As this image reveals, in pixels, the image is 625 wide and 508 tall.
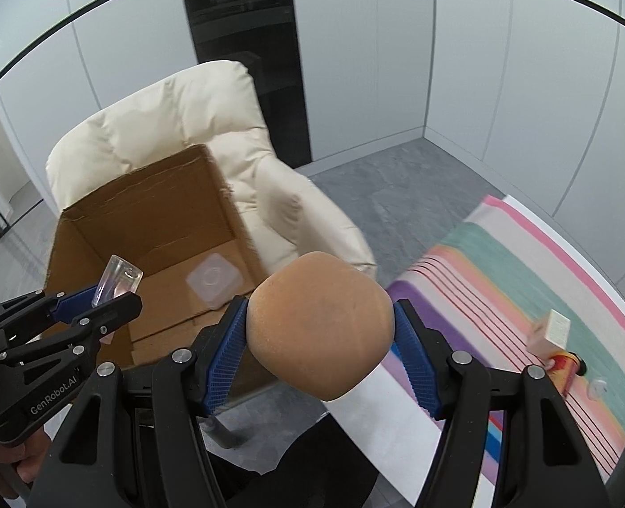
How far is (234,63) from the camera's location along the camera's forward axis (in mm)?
465

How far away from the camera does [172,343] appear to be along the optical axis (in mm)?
397

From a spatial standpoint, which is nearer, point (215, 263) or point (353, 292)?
point (353, 292)

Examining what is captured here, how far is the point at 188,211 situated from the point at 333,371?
0.422 meters

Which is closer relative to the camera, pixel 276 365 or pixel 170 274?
pixel 276 365

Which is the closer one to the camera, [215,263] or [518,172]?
[215,263]

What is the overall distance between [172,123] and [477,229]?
64.3 centimetres

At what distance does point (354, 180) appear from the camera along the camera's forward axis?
1.250 metres

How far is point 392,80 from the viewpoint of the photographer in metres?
1.080

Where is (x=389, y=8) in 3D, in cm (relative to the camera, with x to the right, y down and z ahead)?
(32.9, -103.5, 77.8)

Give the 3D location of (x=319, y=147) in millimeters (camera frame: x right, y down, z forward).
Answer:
(32, -491, 1200)

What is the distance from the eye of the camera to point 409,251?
0.981 metres

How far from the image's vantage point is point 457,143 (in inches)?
48.84

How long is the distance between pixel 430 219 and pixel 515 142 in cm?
56.5

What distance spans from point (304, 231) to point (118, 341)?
367 mm

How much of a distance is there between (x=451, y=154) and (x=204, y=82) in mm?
1338

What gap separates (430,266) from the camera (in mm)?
401

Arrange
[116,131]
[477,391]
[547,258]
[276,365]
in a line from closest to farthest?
1. [477,391]
2. [276,365]
3. [547,258]
4. [116,131]

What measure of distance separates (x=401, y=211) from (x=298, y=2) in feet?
3.068

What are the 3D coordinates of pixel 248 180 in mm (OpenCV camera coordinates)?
(-134, -150, 544)

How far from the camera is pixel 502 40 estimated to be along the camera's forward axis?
654mm

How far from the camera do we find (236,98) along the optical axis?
18.72 inches

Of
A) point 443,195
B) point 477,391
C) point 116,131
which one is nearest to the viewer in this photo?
point 477,391
